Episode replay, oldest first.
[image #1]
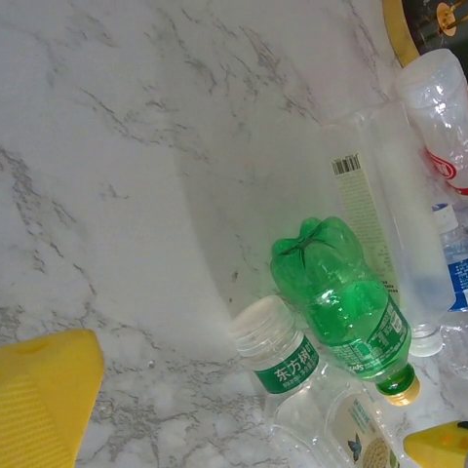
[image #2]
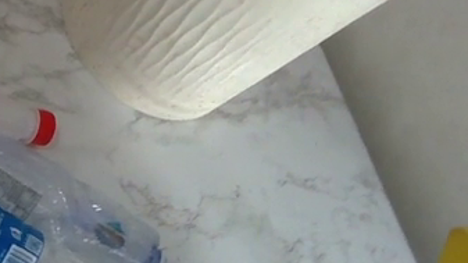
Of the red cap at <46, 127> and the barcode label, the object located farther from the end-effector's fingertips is the red cap.
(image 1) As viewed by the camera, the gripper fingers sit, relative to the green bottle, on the left.
